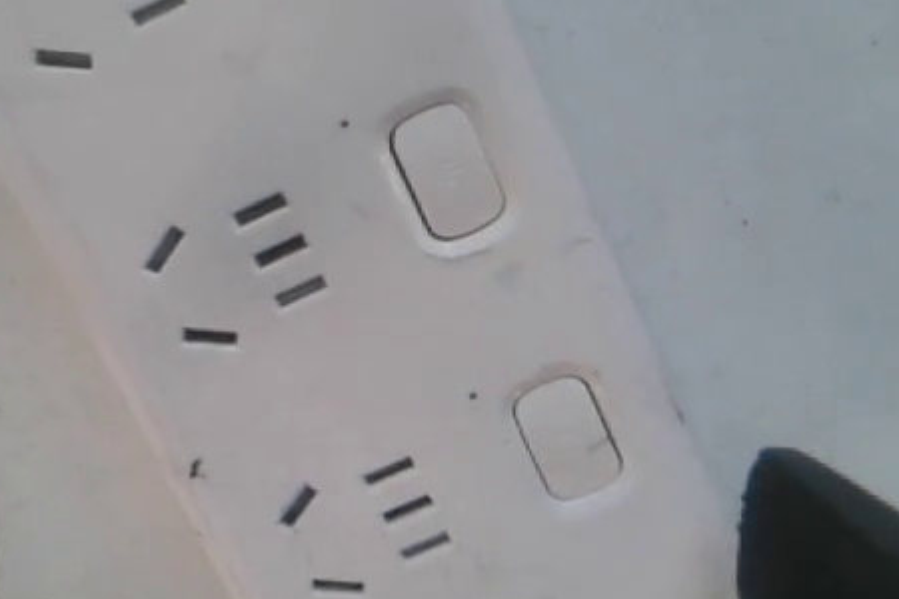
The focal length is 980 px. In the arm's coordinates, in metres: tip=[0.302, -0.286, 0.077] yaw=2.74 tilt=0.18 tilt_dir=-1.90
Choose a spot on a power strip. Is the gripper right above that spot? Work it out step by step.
Power strip: pixel (260, 124)
Where the gripper would land: (368, 455)
Error right in the image: about -0.015 m
Error up in the image: about 0.047 m
Image right, in the arm's axes = (cos(yaw), sin(yaw)) = (cos(2.74), sin(2.74)) = (-0.920, 0.391)
Image up, in the arm's axes = (-sin(yaw), cos(yaw)) = (-0.391, -0.920)
Move = error right * image right + error up * image up = -0.015 * (-0.920, 0.391) + 0.047 * (-0.391, -0.920) = (-0.005, -0.049) m
New position = tip + move = (0.302, -0.286) + (-0.005, -0.049) = (0.297, -0.335) m
Distance to move = sqrt((-0.005)^2 + (-0.049)^2) = 0.049 m
Lined up (within 0.02 m)? 0.049 >= 0.02, so no
